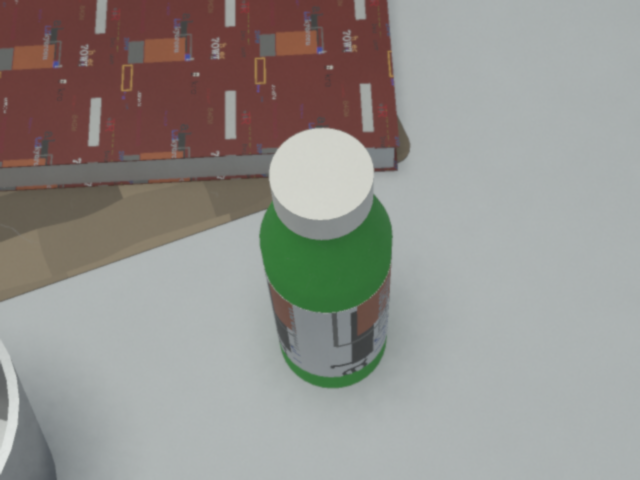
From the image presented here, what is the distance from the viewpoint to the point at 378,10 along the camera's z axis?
18.55 inches

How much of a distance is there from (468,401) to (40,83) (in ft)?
0.737

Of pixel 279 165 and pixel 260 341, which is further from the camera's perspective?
pixel 260 341

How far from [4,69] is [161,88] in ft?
0.230

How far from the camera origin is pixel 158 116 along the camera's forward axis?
45.2 cm

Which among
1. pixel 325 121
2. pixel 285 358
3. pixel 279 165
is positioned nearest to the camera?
pixel 279 165

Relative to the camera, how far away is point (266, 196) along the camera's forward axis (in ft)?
1.500

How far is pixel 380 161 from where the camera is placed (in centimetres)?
45.5

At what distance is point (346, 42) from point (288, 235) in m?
0.167

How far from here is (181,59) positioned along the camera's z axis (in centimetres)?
46.4

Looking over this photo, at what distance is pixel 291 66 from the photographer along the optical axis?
0.460 meters

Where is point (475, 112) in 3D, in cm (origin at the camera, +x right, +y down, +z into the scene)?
(6.9, -5.6, 47.3)

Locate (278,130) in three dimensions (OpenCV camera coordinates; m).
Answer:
(-0.017, -0.046, 0.447)

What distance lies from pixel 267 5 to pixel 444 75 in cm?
8.5

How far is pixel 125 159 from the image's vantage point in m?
0.443

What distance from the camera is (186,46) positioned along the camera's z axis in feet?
1.531

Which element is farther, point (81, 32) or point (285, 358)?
point (81, 32)

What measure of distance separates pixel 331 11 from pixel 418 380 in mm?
167

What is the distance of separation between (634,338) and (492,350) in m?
0.056

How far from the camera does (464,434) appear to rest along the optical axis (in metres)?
0.411

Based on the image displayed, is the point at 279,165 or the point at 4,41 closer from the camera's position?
the point at 279,165

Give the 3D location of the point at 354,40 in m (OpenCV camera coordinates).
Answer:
(0.015, -0.086, 0.465)

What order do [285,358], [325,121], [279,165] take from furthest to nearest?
[325,121] → [285,358] → [279,165]
